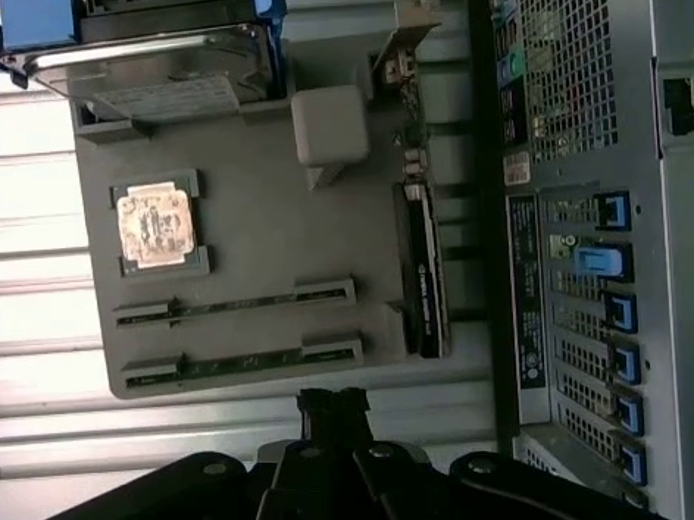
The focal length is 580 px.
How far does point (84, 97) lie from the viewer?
0.840ft

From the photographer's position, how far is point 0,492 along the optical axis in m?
0.364

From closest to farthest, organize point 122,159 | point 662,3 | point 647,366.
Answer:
point 662,3 → point 647,366 → point 122,159

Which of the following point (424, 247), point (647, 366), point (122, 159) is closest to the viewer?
point (647, 366)

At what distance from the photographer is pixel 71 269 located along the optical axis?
14.04 inches

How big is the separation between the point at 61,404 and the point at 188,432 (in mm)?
84

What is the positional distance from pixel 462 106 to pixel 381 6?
0.268 ft

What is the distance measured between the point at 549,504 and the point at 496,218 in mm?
284

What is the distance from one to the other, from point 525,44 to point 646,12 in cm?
10.7

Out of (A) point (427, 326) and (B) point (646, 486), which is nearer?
(B) point (646, 486)

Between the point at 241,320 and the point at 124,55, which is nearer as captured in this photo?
the point at 124,55

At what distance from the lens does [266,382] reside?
37.1 centimetres

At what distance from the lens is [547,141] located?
29.7cm

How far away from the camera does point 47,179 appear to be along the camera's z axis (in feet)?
1.154

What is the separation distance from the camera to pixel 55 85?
232 millimetres

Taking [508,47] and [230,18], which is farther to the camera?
[508,47]

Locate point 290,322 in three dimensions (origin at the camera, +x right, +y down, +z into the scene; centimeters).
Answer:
(-3.6, 3.9, 36.2)

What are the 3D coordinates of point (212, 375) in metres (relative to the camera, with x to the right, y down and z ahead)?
(-0.083, 0.071, 0.354)

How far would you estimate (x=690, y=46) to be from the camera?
0.206 metres

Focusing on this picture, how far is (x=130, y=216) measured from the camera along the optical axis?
338 millimetres

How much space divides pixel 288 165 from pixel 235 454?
0.616ft

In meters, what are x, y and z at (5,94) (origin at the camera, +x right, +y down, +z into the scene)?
(-0.217, -0.105, 0.347)

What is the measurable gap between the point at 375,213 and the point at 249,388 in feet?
0.450
